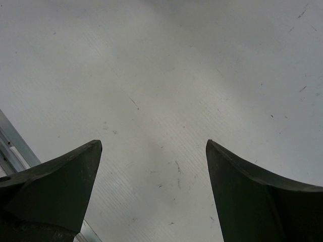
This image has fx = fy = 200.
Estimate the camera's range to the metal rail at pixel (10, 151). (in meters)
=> Maybe 0.280 meters.
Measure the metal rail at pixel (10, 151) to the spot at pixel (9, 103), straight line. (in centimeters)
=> It comes to 7.2 centimeters.
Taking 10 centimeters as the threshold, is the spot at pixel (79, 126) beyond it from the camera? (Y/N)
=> Y
